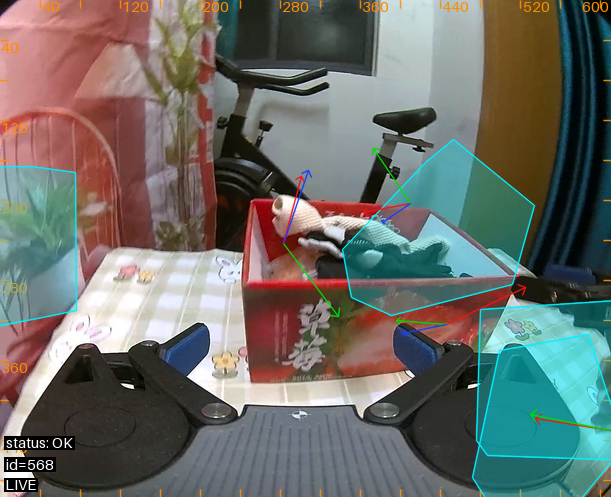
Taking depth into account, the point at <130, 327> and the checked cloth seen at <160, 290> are 9.2 centimetres apart.
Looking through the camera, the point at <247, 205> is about 113.8 centimetres away.
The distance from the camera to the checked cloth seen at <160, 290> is 41.4 centimetres.
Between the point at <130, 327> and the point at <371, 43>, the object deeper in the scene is the point at <371, 43>.
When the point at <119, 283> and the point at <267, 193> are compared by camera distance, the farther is the point at <267, 193>.
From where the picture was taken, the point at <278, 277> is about 34.5 centimetres away.
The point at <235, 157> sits 108.2 centimetres from the camera.
